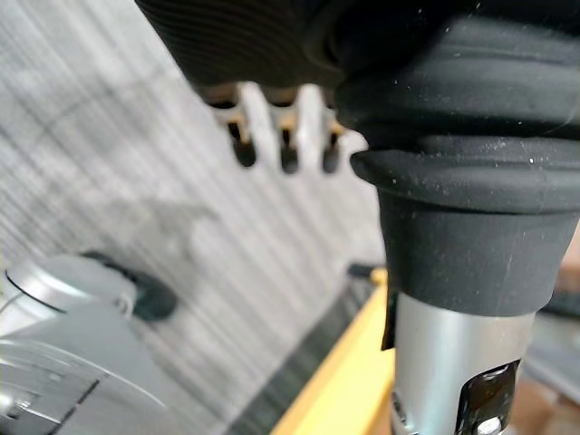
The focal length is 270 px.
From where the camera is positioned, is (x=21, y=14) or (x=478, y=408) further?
(x=21, y=14)

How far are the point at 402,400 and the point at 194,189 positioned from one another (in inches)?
21.32

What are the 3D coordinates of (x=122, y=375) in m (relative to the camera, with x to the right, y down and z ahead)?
(-0.110, 0.093, 0.170)

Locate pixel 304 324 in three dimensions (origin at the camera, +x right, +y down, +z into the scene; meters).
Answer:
(0.016, 0.260, 0.720)

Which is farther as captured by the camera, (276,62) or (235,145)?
(235,145)

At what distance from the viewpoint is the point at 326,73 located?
8.7 cm

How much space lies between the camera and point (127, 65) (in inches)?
19.10

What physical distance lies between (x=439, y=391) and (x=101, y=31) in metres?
0.659

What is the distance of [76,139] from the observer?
1.463 feet

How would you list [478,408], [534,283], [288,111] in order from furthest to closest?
[288,111]
[478,408]
[534,283]

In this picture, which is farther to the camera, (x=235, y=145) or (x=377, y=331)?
(x=377, y=331)

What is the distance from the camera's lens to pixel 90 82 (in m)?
0.455

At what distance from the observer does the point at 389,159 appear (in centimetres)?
6.1

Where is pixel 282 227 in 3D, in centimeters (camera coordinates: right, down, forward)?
(-4.1, 0.4, 67.6)

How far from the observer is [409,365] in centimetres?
8.0

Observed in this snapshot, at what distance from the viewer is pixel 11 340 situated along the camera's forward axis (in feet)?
0.458

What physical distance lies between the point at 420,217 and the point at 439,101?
0.91 inches

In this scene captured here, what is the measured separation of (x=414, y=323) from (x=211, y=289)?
1.844 ft

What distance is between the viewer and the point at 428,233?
0.061 meters

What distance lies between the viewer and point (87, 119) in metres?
0.454

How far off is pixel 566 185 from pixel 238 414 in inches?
28.98

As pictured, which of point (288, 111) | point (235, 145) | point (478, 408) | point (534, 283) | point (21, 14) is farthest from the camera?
point (21, 14)

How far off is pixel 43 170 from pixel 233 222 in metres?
0.320
